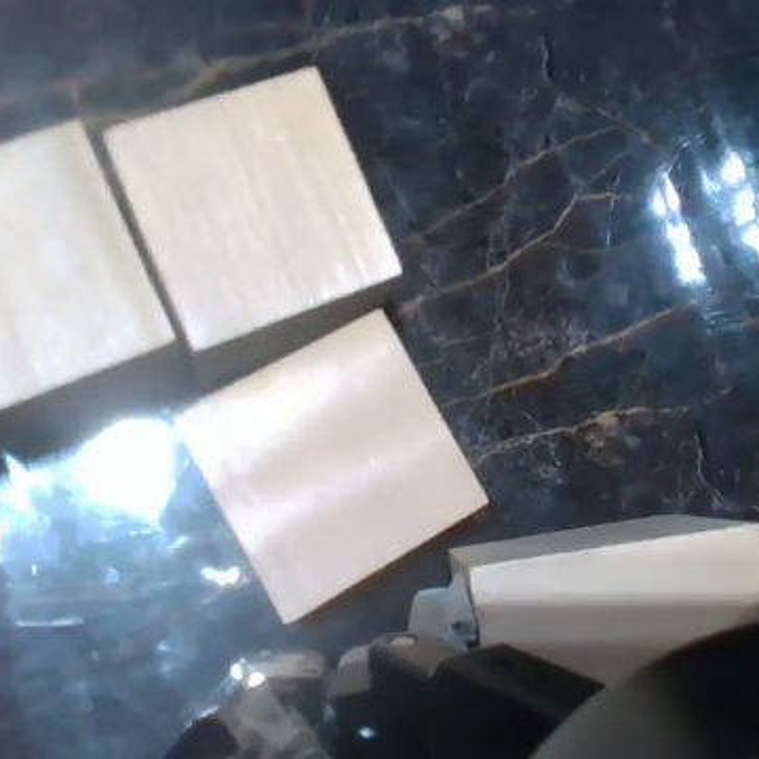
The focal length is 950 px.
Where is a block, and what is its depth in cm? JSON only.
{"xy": [321, 443], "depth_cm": 24.2}
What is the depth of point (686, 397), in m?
0.326
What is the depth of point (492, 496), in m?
0.307
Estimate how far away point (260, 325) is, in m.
0.244
